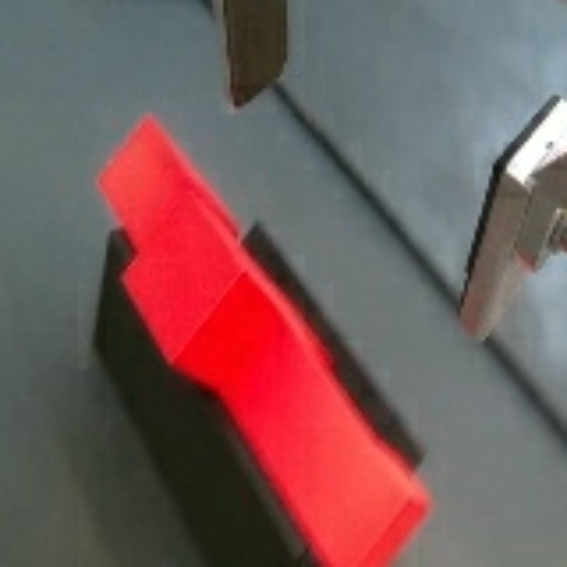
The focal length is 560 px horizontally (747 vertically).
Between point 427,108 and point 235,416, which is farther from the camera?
point 427,108

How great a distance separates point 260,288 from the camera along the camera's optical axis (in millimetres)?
175

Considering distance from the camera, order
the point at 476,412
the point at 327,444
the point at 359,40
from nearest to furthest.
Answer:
1. the point at 327,444
2. the point at 476,412
3. the point at 359,40

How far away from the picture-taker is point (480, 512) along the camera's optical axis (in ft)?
0.90

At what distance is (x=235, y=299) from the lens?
169mm

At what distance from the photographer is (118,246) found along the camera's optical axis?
22.0 cm

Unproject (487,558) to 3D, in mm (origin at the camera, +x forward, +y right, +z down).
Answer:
(258, 98, 99)

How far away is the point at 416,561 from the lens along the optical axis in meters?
0.24

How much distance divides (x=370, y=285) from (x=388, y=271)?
24 millimetres

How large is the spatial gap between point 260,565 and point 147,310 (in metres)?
0.07

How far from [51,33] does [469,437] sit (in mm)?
342

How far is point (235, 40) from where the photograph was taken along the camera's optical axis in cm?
15.0

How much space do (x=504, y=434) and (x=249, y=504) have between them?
0.20m

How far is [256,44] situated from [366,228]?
0.25m

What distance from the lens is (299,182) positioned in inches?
15.81

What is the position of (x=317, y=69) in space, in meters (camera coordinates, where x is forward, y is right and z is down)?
(0.464, 0.029, -0.134)

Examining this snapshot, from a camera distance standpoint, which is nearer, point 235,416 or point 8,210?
point 235,416

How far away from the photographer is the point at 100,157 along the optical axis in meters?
0.33

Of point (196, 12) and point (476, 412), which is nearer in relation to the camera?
point (476, 412)

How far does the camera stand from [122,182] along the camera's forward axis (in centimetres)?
23.1

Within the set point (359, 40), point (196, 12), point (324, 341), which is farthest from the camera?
point (196, 12)

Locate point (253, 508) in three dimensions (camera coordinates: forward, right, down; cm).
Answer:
(18.0, -1.0, 5.5)

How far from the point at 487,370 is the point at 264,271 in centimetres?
16.6
